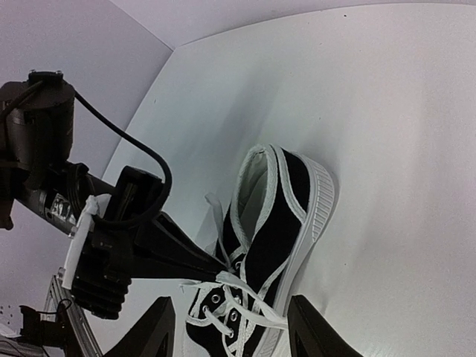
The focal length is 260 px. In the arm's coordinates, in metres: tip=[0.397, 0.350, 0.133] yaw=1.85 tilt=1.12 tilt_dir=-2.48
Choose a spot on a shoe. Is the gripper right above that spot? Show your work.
Shoe: pixel (286, 216)
Where the gripper would land: (331, 304)
Offset right in the picture ≈ -0.007 m
Offset up in the picture ≈ 0.066 m
Picture right, in the arm's axes = (cos(yaw), sin(yaw)) = (cos(1.85), sin(1.85)) = (-0.276, 0.961)
Picture up, in the arm's axes = (-sin(yaw), cos(yaw)) = (-0.961, -0.276)
Move = offset right × picture right + offset up × picture up = -0.007 × (-0.276, 0.961) + 0.066 × (-0.961, -0.276) = (-0.061, -0.025) m
Goal = tip + move = (0.397, 0.350) + (-0.061, -0.025) = (0.336, 0.325) m
Distance to move = √((-0.061)² + (-0.025)²) = 0.066 m
Lined up (within 0.02 m)? 0.066 ≥ 0.02, so no
